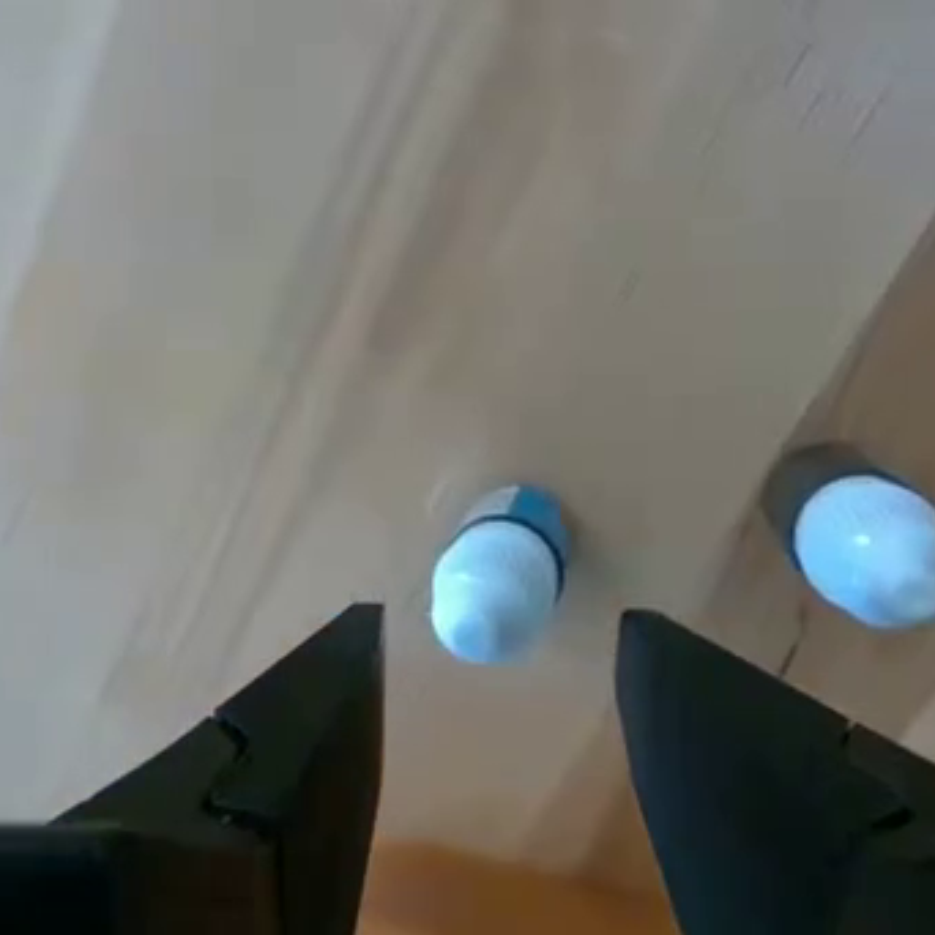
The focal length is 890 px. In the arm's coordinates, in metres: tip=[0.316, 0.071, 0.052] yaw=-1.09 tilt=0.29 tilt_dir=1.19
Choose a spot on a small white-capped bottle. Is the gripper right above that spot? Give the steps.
Small white-capped bottle: pixel (504, 561)
Spot straight below the gripper: (527, 627)
Gap right in the picture ≈ -0.003 m
Gap up in the picture ≈ 0.009 m
Picture right, in the arm's axes = (cos(yaw), sin(yaw)) = (cos(-1.09), sin(-1.09)) = (0.462, -0.887)
Picture up, in the arm's axes = (-sin(yaw), cos(yaw)) = (0.887, 0.462)
Move = gap right × picture right + gap up × picture up = -0.003 × (0.462, -0.887) + 0.009 × (0.887, 0.462) = (0.007, 0.007) m
Goal = tip + move = (0.316, 0.071) + (0.007, 0.007) = (0.323, 0.078) m
Distance to move = √(0.007² + 0.007²) = 0.010 m
Lined up (within 0.02 m)? 0.010 < 0.02, so yes
